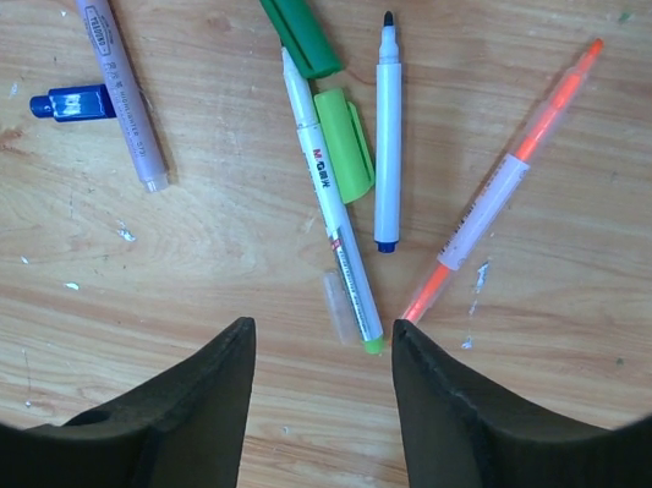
Judging from the image, how far is the white pen seen at column 310, row 131 from the pink pen seen at column 92, row 3 (millimeters)?
Answer:
Around 92 millimeters, point to point.
Between the blue cap seen at column 87, row 103 and the green cap seen at column 299, row 29, how far is it (millimeters)?
Answer:
Best guess: 88 millimeters.
Please work out how wide the blue cap seen at column 87, row 103 is. Use millimeters.
Answer:
I'd put it at 12 millimeters.
